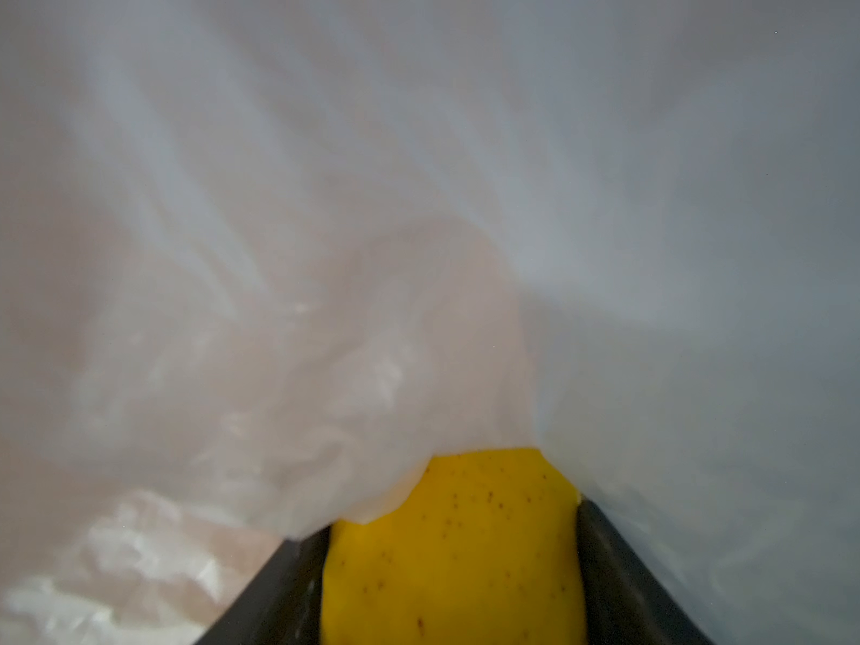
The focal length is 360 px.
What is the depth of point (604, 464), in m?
0.121
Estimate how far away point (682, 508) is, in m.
0.109
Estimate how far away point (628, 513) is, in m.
0.116
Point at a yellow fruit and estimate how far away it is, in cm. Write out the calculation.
Location: (462, 571)
Opposite edges: (330, 548), (575, 548)
Span in pixels = 575 - 330 = 245 px
Actual span ~ 5.4 cm
Depth = focal length * actual span / span in pixels = 360 * 5.4 / 245 = 7.9 cm
